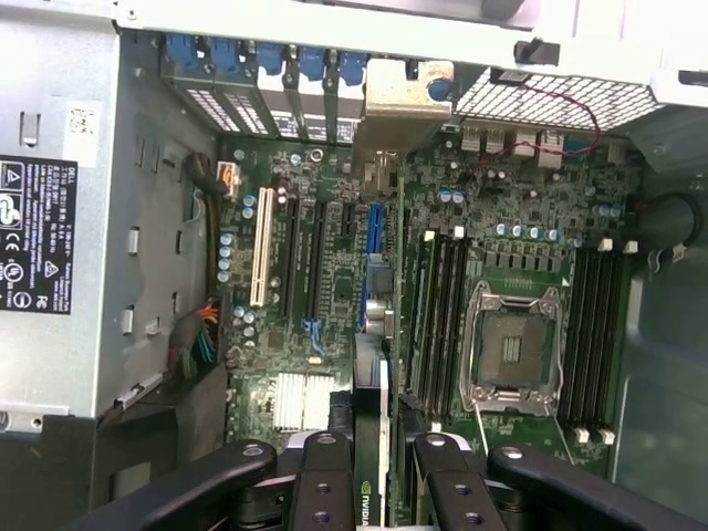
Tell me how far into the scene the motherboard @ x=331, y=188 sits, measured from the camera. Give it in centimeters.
32.8 cm
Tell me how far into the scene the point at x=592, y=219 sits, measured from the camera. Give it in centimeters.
33.7 cm
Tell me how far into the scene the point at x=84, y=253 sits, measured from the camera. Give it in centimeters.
18.1 cm
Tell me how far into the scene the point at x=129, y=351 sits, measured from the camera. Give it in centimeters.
21.3 cm
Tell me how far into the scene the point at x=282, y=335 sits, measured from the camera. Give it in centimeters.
33.1 cm
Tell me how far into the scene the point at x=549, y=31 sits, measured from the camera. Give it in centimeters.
35.0 cm
